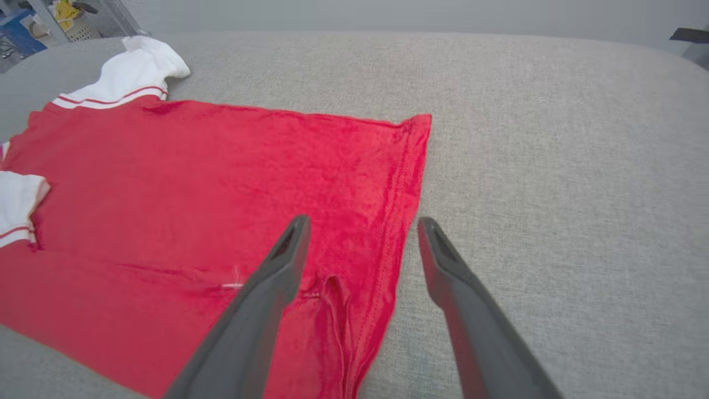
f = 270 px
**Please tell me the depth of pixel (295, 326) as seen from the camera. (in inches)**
Roughly 6.6 in from the viewpoint.

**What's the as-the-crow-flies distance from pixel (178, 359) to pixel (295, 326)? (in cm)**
Close to 7.9 cm.

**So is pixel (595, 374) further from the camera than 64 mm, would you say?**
Yep

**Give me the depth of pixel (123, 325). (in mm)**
Roughly 184 mm.

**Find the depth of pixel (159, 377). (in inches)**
It's 6.6 in away.

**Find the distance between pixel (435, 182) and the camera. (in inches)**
8.1 in from the camera.

